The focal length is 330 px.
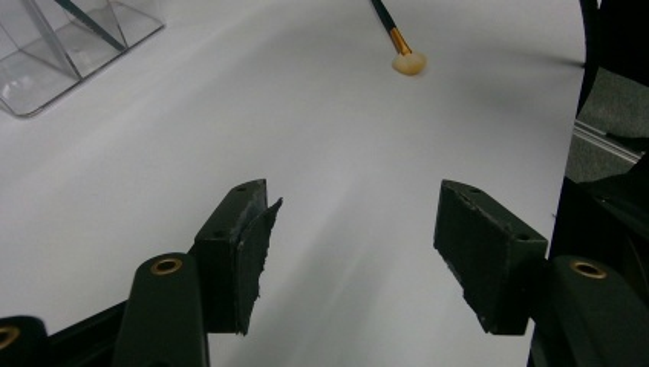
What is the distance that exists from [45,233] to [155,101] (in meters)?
0.103

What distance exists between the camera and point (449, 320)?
0.563ft

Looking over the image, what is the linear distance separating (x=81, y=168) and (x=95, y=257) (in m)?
0.058

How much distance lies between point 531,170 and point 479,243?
0.622ft

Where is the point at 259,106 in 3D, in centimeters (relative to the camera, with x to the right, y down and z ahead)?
(-4.6, -5.5, 23.5)

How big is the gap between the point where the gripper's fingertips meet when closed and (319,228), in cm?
8.0

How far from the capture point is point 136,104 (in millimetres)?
223

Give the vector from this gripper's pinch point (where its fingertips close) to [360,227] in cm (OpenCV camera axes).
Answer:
(1.1, 1.8, 8.1)

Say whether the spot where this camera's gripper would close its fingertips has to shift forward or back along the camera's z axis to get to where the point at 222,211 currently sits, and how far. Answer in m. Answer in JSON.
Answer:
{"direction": "back", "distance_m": 0.033}

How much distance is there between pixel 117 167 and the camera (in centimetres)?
19.6

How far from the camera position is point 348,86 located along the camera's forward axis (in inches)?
10.13

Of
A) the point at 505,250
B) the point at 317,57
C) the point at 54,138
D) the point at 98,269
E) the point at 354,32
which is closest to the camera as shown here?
the point at 505,250

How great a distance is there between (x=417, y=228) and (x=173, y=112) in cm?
17.6

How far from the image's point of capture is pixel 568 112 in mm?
274

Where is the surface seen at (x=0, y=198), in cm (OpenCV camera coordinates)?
(-17.4, 0.8, 17.8)

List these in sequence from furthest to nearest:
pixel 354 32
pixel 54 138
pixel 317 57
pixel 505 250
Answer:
pixel 354 32, pixel 317 57, pixel 54 138, pixel 505 250

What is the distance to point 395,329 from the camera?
0.546ft

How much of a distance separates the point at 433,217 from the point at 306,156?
0.089m

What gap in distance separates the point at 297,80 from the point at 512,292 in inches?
8.59

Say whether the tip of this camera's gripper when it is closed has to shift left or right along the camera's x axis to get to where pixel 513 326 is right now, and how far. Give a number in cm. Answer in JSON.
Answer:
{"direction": "right", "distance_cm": 3.3}

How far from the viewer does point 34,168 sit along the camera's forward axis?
0.620ft

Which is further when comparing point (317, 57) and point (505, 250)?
point (317, 57)

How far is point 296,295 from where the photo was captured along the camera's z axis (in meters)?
0.169

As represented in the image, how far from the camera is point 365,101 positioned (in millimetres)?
251

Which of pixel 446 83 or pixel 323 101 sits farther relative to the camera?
pixel 446 83

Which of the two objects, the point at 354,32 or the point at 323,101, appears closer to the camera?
the point at 323,101

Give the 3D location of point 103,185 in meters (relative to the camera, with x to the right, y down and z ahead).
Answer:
(-0.127, 0.001, 0.189)
